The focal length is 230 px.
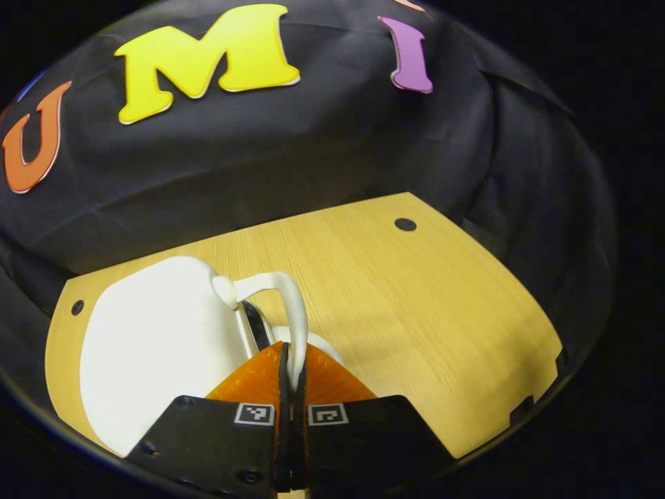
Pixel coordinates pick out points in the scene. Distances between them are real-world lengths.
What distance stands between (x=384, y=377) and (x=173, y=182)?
0.503 meters

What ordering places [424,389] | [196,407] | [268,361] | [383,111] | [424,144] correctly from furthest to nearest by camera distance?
[424,144]
[383,111]
[424,389]
[268,361]
[196,407]

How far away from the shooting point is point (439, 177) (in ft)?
1.942

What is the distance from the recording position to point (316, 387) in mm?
84

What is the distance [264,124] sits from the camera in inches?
12.89

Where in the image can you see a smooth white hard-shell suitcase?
(153, 346)

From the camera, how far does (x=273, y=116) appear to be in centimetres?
32.4

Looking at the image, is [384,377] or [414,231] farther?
[414,231]

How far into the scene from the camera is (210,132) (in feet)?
0.956

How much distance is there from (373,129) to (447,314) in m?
0.446

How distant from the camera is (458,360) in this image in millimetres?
246

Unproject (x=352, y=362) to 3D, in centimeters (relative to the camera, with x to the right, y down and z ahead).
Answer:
(3.2, 16.6, 25.1)

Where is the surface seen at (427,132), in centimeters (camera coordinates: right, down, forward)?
(27.0, -35.1, 47.6)

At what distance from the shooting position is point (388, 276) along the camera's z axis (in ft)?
1.232

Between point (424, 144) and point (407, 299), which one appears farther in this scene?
point (424, 144)

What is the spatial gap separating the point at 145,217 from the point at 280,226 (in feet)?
1.002

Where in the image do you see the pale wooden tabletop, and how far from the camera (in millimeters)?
(409, 312), 317 millimeters

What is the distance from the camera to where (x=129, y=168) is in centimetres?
24.9

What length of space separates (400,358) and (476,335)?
146 mm
